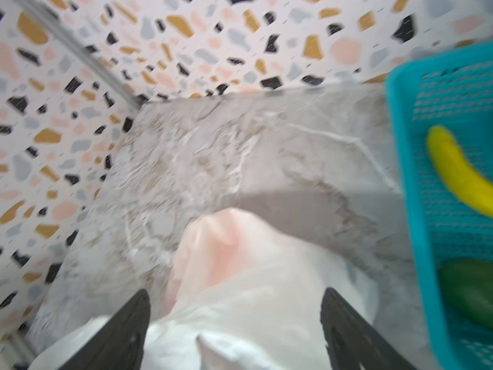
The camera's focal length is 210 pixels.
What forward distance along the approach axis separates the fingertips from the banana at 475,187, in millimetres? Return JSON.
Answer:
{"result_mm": 171}
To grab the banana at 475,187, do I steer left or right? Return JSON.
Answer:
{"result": "right"}
